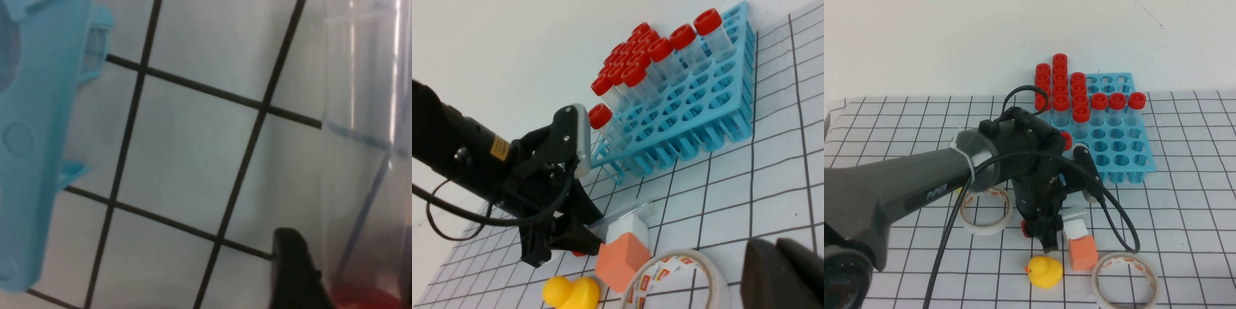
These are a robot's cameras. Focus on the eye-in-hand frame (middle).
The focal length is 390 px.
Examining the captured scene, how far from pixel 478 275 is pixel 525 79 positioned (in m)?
0.37

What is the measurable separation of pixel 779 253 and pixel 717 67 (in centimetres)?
36.8

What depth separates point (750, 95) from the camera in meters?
0.44

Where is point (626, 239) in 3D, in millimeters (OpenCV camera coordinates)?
(12, 73, 356)

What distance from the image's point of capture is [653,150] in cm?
45.0

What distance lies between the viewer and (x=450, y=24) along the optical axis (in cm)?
72.0

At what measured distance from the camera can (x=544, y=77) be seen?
748mm

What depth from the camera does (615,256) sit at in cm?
35.0

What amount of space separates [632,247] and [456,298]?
1.196ft

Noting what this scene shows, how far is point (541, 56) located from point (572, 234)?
1.427ft

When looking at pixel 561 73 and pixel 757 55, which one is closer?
pixel 757 55

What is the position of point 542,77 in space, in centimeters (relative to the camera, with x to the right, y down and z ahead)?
(-13.4, -15.8, 74.8)

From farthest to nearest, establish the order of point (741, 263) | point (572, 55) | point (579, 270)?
point (572, 55), point (579, 270), point (741, 263)

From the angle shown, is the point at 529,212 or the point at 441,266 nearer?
the point at 529,212

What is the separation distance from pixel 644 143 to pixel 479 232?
1.398ft

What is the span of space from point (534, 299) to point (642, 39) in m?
0.35

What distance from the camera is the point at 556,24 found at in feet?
2.18

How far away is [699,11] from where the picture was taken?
1.858 feet

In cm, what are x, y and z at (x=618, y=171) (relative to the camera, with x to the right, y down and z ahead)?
(0.8, 1.5, 50.1)

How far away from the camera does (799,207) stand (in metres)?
0.30

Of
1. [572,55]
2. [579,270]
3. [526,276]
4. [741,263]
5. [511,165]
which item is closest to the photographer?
[741,263]

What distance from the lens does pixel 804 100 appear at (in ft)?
1.26

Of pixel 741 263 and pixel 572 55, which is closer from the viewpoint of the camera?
pixel 741 263
